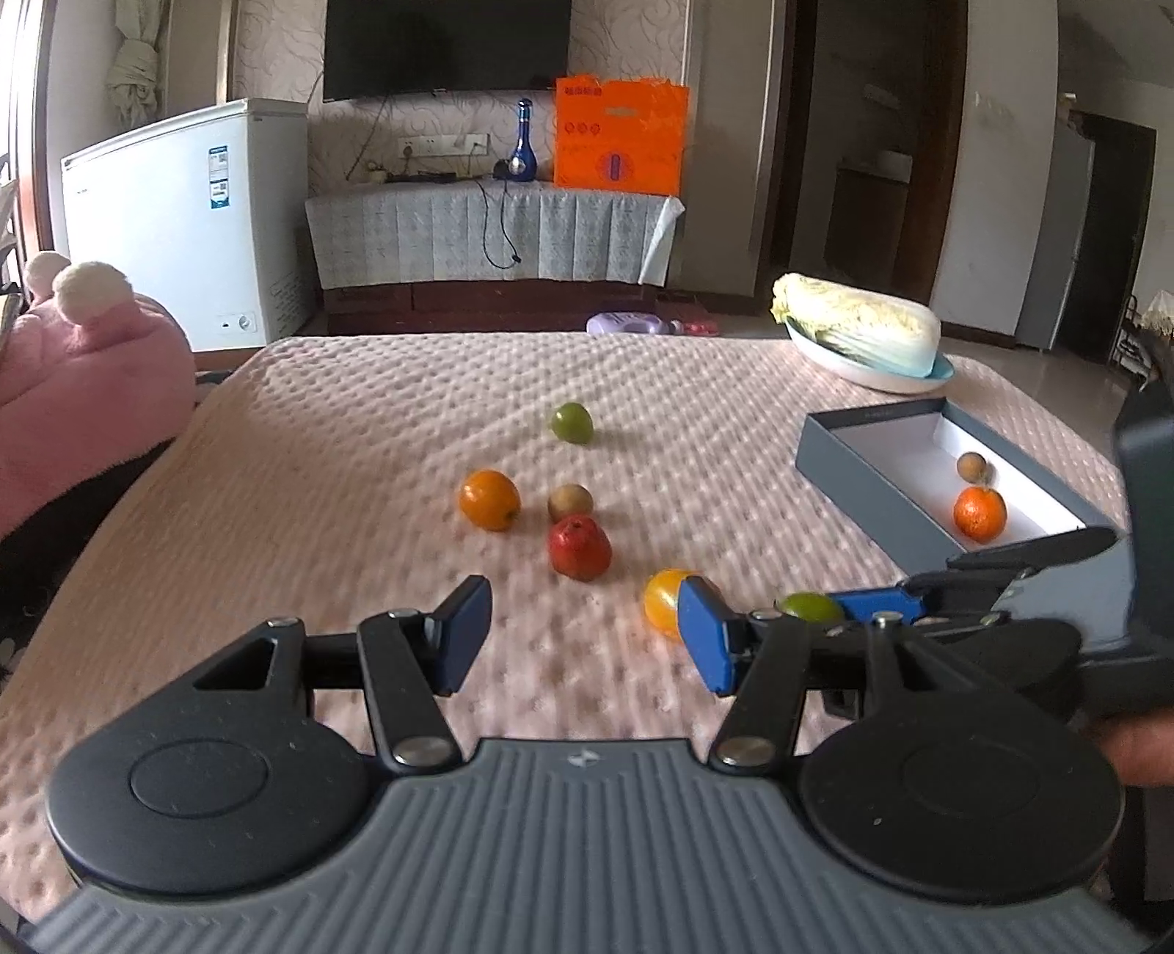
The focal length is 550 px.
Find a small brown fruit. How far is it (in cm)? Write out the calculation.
Location: (569, 501)
Edge pixels: (548, 506), (591, 496)
Apparent span = sqrt((591 - 548)**2 + (506 - 496)**2) = 44 px
Actual span ~ 2.4 cm
Distance = focal length * actual span / apparent span = 550 * 2.4 / 44 = 30.0 cm
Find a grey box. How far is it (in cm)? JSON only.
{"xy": [841, 445], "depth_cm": 31.6}
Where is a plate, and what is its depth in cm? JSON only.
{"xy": [841, 365], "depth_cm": 48.5}
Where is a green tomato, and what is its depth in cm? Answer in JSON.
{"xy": [572, 425], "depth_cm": 37.2}
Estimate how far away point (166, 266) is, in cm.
128.1
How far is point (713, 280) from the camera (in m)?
2.178
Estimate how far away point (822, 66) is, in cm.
258.4
